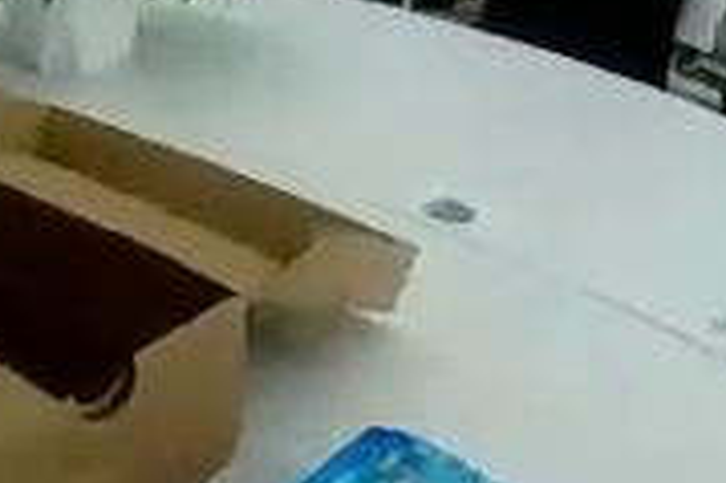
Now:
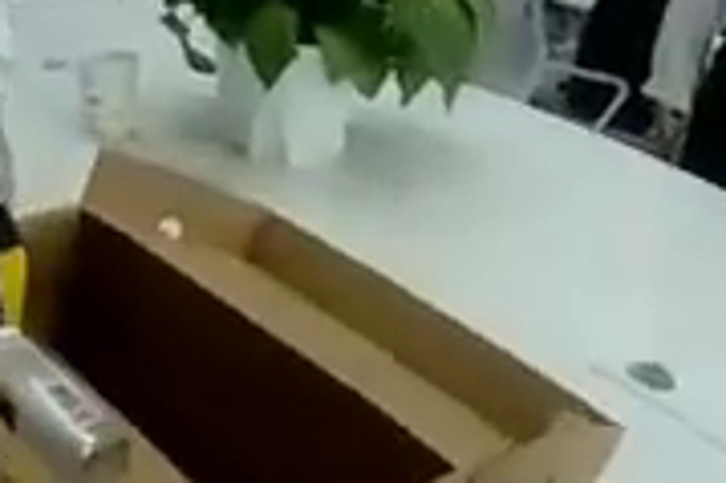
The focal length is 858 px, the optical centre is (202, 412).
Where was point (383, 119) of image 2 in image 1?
[168, 16]
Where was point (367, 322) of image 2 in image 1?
[160, 196]
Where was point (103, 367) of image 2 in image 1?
out of view
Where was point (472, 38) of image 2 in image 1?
out of view
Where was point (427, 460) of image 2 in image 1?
[209, 290]
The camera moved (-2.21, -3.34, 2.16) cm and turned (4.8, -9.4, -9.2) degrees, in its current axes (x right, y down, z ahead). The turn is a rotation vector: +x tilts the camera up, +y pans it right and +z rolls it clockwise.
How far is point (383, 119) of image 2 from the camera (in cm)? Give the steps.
In image 1: (168, 16)
Lens distortion: too large to triangulate
Depth by eye: about 101.8 cm
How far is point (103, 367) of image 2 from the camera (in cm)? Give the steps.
In image 1: out of view, so can't triangulate
Depth by eye: about 49.9 cm
